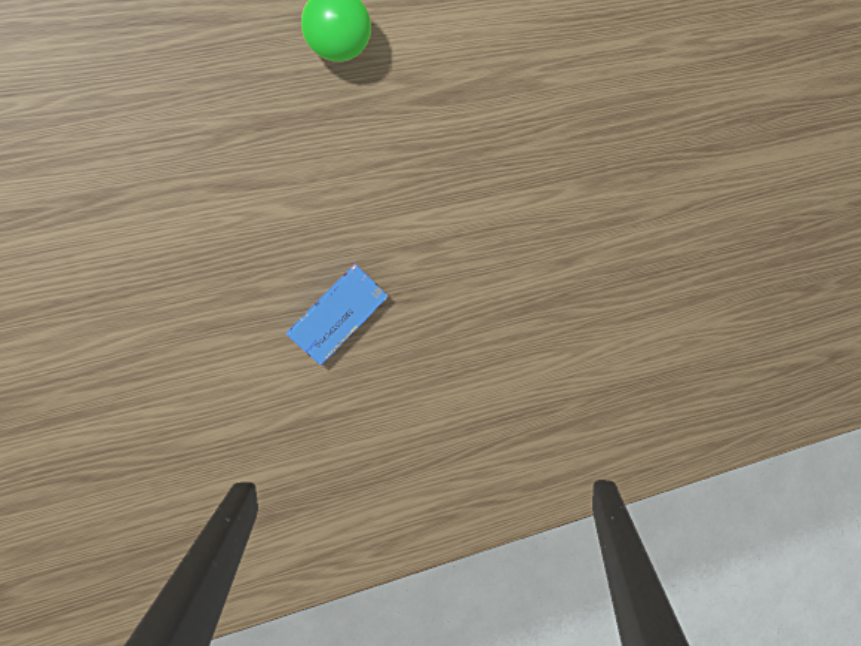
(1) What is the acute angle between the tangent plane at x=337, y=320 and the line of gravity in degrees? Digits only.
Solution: 90
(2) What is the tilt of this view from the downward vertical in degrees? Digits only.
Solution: 16
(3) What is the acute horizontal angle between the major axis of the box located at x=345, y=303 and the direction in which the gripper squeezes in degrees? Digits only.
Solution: 44
